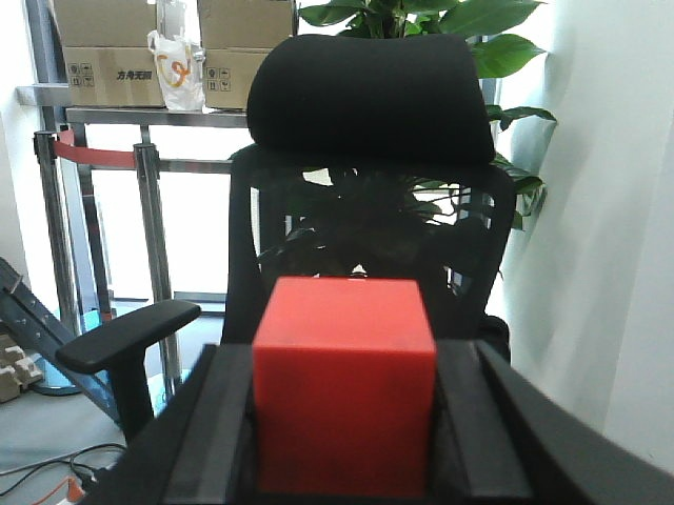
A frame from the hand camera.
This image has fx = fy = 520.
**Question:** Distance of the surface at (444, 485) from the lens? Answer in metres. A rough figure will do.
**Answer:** around 0.08 metres

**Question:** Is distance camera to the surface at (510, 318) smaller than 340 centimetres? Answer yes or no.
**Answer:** yes

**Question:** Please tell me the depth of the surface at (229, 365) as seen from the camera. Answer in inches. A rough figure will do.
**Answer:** around 4 inches

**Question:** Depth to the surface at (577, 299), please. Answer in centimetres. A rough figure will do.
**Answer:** around 118 centimetres

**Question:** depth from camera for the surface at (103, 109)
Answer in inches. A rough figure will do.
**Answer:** around 56 inches

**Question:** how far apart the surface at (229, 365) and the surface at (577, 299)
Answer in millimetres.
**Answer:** around 1234 millimetres

